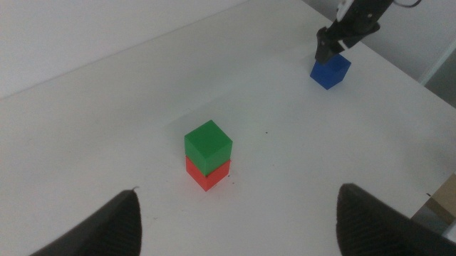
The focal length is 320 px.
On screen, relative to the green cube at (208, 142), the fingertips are lower.
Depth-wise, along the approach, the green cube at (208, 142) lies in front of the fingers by 31 cm.
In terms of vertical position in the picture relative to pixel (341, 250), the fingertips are further up.
